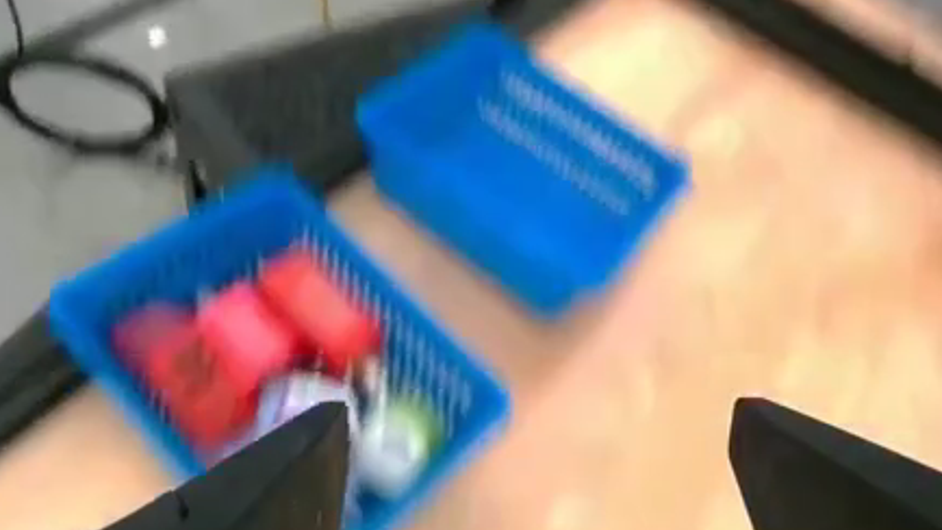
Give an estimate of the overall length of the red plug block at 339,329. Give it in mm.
57
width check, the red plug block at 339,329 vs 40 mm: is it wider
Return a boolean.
false
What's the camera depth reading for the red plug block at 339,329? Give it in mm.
288
